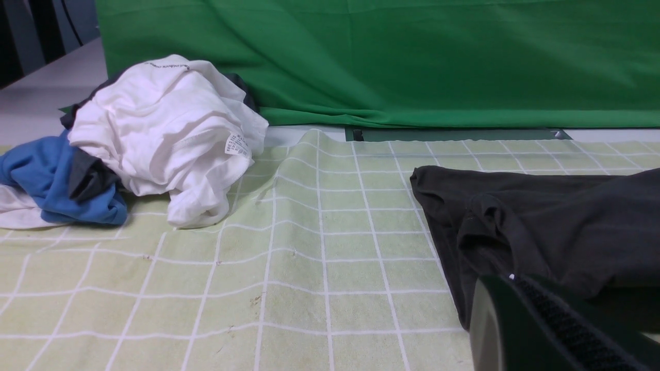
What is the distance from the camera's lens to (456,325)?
0.329 metres

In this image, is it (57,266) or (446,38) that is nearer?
(57,266)

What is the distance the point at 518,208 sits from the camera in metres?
0.384

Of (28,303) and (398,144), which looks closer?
(28,303)

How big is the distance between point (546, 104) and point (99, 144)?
563 millimetres

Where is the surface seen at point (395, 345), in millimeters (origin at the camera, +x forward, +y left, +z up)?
(313, -43, -103)

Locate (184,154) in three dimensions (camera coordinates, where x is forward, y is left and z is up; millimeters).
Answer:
(439, 138, 34)

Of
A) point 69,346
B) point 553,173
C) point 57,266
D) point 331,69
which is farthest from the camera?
point 331,69

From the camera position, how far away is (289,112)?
643mm

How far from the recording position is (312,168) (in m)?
0.515

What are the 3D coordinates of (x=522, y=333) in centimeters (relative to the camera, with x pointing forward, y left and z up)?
(8.9, -3.6, -2.7)

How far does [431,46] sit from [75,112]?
1.402ft

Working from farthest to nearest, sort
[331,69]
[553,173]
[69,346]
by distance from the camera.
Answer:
1. [331,69]
2. [553,173]
3. [69,346]

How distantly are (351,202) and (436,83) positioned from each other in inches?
10.20

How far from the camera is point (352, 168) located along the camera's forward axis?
0.532 m

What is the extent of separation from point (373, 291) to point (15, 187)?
0.350 m

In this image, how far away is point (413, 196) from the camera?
18.99 inches

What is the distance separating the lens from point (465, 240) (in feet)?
1.233

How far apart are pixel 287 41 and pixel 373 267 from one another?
0.350 meters

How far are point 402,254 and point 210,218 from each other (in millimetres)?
176

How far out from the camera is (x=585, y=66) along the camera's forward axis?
24.66 inches

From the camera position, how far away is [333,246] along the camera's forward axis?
406mm

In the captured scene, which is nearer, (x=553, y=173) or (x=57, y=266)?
(x=57, y=266)
